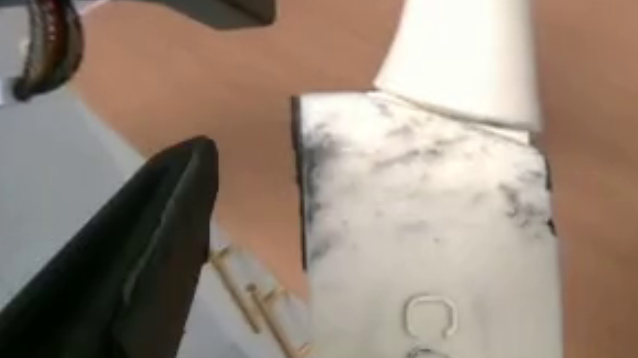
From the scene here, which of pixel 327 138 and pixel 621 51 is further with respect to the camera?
pixel 621 51

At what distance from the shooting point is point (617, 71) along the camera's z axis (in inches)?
25.27

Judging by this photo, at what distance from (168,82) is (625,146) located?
509 mm

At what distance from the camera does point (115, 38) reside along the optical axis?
96.8cm

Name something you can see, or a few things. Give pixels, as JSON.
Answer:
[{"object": "blade", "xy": [440, 354]}]

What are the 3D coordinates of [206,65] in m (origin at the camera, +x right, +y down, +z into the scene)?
(-0.124, -0.130, 0.854)

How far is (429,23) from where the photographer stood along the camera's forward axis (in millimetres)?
132

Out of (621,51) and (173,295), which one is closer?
(173,295)

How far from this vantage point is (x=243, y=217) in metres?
0.630

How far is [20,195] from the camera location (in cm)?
103.1

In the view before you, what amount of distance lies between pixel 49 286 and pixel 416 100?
69 mm

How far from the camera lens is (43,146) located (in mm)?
1019

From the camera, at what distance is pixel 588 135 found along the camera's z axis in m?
0.589

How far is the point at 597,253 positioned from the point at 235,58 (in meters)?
0.491

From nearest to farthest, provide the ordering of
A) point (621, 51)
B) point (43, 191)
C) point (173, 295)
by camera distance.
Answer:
point (173, 295), point (621, 51), point (43, 191)

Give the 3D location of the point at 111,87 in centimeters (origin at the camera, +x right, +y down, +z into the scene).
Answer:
(-23.3, -10.5, 87.7)

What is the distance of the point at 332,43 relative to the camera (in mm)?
812

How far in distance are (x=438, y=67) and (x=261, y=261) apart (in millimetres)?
471
